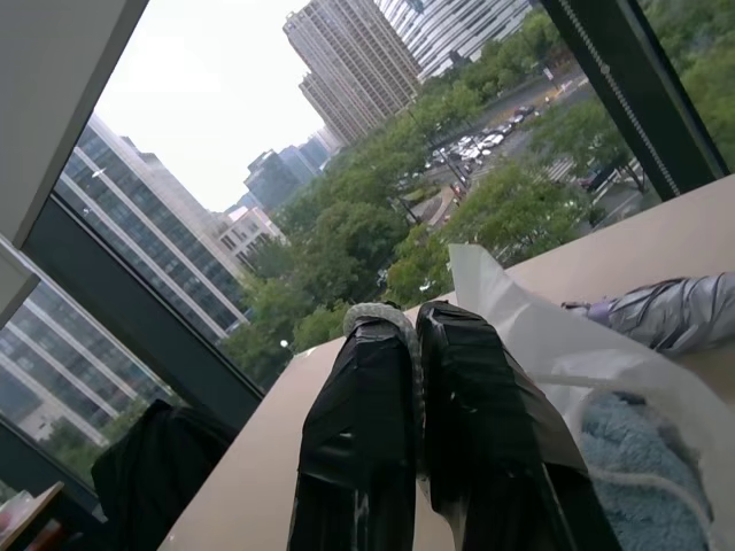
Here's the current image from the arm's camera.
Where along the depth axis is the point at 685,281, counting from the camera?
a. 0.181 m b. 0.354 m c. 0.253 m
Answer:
c
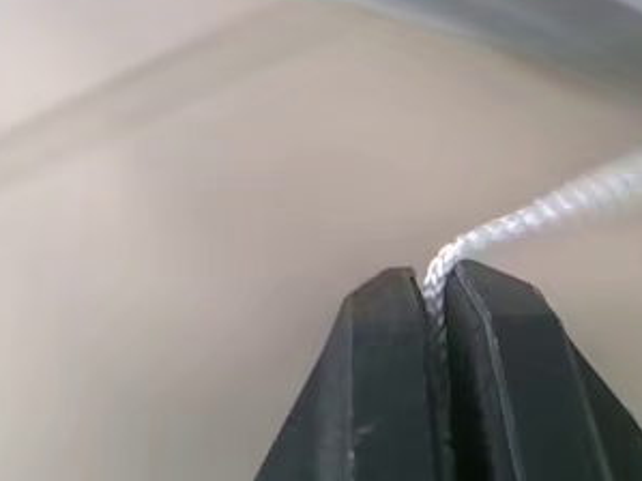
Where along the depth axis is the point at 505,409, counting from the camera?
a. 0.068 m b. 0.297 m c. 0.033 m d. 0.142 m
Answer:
a
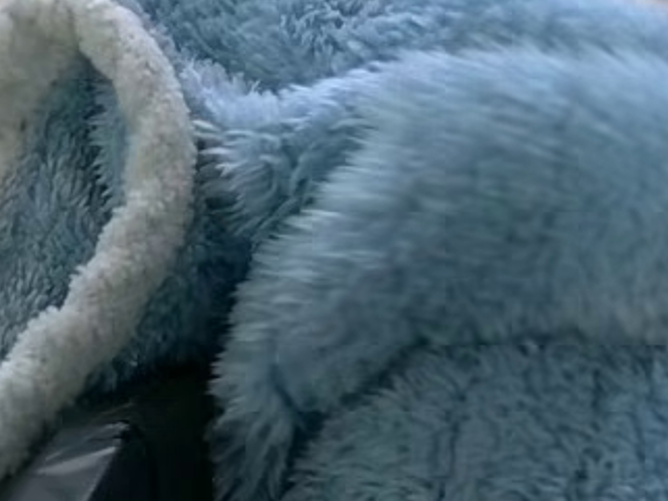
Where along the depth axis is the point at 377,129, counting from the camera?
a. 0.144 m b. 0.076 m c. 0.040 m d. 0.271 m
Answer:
b
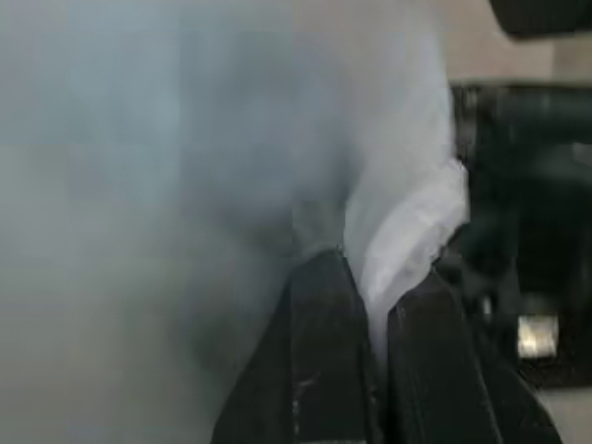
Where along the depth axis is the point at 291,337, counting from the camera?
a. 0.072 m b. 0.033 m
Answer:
a
